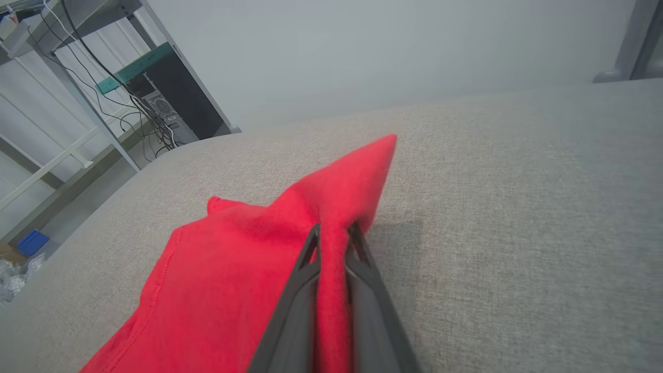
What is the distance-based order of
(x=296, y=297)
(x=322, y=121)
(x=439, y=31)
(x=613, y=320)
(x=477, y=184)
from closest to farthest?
1. (x=296, y=297)
2. (x=613, y=320)
3. (x=477, y=184)
4. (x=322, y=121)
5. (x=439, y=31)

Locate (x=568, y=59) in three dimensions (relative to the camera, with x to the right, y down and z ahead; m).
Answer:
(0.420, -0.262, 0.430)

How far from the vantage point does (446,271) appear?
5.88 inches

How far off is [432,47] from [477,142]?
387mm

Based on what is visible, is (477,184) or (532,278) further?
(477,184)

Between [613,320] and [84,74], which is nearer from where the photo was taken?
[613,320]

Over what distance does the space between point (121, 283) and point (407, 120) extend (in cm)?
35.4

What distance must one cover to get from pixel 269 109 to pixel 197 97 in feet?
3.081

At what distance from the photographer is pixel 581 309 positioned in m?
0.115

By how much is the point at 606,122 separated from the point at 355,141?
0.210 m

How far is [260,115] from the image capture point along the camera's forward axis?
80.0cm

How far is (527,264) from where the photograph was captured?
0.137m

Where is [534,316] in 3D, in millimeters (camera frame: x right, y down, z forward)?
(98, 53, 120)

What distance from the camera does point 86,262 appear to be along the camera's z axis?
0.331m

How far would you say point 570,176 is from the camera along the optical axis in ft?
0.536

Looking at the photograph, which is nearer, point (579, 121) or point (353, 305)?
point (353, 305)

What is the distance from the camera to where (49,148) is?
5.265 feet

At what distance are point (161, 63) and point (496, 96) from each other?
1497 mm

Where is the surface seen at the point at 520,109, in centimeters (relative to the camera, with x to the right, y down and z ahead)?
(17.5, -9.1, 23.2)

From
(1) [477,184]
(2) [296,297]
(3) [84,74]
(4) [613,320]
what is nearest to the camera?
(2) [296,297]

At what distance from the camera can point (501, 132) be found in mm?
217

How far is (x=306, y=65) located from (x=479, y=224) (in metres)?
0.598

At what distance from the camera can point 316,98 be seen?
0.678 m
